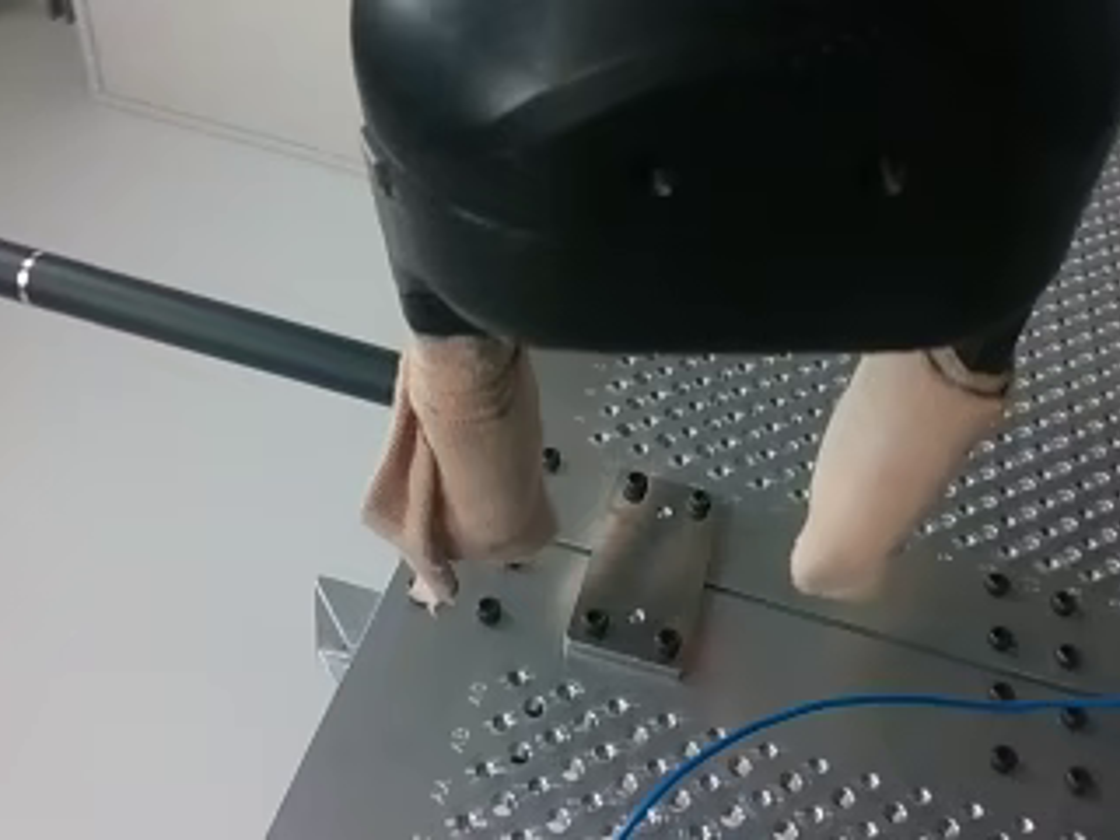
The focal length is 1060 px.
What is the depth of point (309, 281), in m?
1.57
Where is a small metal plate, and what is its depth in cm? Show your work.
Pixel: (635, 621)
Opposite edges: (591, 557), (702, 589)
Size in pixels = sqrt((702 - 591)**2 + (589 - 557)**2) = 116 px
True size ~ 4.9 cm
Distance = focal length * true size / size in pixels = 1060 * 4.9 / 116 = 44.8 cm
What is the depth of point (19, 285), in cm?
56.1
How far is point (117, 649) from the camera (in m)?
1.16
